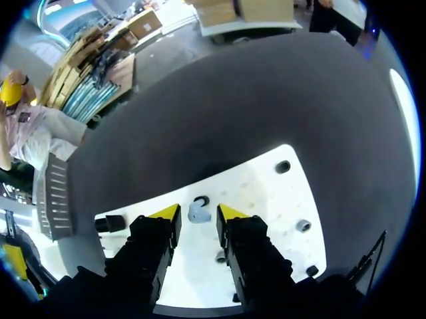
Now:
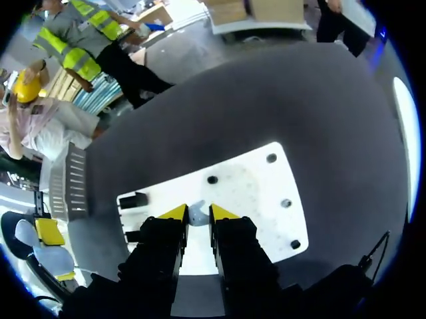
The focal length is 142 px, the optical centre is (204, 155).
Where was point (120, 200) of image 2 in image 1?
[96, 222]
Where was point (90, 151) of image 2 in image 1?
[71, 162]
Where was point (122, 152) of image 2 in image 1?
[99, 163]
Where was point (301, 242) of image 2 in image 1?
[319, 267]
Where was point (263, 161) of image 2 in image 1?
[272, 171]
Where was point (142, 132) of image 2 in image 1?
[118, 139]
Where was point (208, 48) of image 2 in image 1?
[197, 51]
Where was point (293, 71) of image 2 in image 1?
[294, 58]
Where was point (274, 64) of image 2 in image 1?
[272, 51]
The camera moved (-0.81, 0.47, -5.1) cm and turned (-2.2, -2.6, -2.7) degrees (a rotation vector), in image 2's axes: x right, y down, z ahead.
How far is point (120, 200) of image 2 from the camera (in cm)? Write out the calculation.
Same point in image 1: (96, 222)
Lens distortion: too large to triangulate
Depth by eye: about 19.8 cm
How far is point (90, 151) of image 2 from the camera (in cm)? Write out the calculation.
Same point in image 1: (71, 162)
Lens distortion: too large to triangulate
Depth by eye: about 32.1 cm
